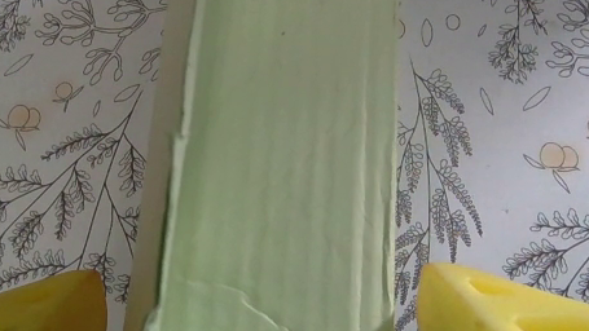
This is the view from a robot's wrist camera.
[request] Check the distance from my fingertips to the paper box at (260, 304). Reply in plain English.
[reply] Distance is 0.014 metres.
